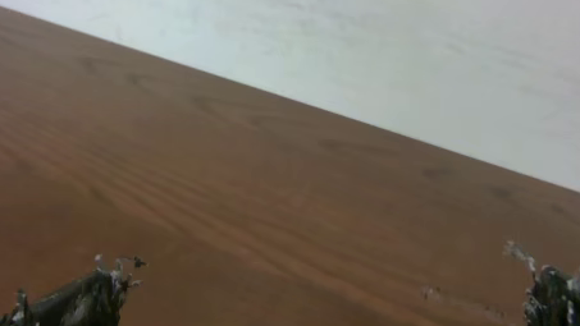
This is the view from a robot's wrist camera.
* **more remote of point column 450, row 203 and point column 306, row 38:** Point column 306, row 38.
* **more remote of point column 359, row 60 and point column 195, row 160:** Point column 359, row 60.
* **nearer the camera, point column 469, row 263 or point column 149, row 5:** Point column 469, row 263.
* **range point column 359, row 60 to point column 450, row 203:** 24.5cm.
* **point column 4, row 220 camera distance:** 34.1cm.
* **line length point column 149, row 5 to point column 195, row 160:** 35.7cm.
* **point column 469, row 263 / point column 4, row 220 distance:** 40.3cm.
